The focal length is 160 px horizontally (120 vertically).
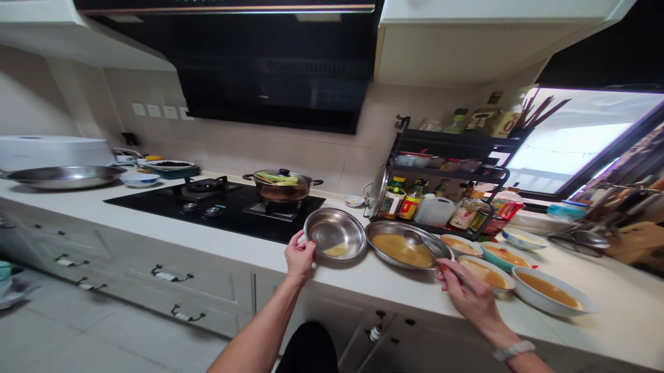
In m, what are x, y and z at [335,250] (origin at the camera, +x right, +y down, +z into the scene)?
(0.011, 0.260, 0.491)

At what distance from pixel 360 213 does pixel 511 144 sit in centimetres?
67.8

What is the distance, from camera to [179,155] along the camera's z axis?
1.256 metres

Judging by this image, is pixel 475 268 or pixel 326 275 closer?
pixel 326 275

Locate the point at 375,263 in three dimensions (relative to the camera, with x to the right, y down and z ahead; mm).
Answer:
(125, 295, 460)

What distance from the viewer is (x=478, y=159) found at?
2.303 feet

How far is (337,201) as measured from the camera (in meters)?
0.868

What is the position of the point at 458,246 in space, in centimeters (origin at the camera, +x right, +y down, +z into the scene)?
(42.4, 26.5, 54.0)

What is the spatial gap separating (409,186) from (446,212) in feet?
0.723

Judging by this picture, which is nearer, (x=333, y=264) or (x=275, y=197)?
(x=333, y=264)

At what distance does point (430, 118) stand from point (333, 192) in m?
0.625

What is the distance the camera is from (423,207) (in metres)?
0.680

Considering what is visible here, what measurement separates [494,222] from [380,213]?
18.50 inches

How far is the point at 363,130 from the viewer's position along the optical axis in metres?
0.763

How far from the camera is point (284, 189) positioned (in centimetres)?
60.7

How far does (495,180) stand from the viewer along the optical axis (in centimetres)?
61.5

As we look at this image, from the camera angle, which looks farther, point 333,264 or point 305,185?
point 305,185

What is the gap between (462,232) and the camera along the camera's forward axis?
0.658 meters

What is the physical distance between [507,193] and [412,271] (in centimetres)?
60.7

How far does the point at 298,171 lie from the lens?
1074 millimetres

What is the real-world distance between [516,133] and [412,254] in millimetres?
699
